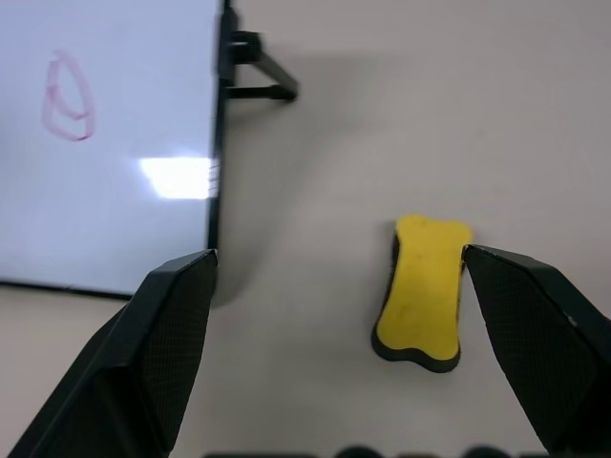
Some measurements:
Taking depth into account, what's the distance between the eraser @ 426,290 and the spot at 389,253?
Best guess: 1.5 in.
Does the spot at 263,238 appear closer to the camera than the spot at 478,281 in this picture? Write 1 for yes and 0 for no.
0
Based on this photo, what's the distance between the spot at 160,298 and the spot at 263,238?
5.9 in or so.
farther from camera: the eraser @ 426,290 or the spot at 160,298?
Farther: the eraser @ 426,290
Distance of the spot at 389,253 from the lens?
Estimated at 8.3 in.
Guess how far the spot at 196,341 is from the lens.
It's about 3.4 in away.
